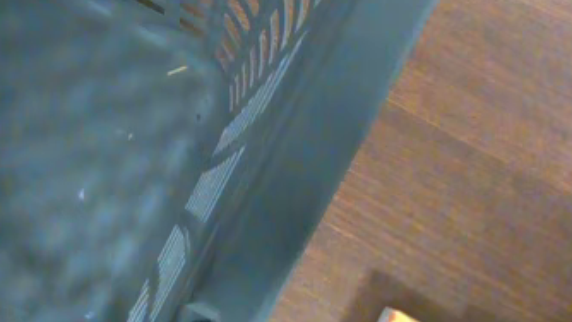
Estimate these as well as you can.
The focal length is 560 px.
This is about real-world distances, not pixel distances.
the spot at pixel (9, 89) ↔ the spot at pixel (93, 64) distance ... 5.6 centimeters
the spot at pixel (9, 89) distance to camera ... 35.1 centimeters
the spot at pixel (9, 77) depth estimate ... 35.2 centimeters
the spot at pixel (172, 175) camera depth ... 36.0 centimeters
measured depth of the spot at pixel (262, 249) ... 12.3 centimeters
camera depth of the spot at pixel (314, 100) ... 12.5 centimeters
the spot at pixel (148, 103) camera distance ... 36.2 centimeters
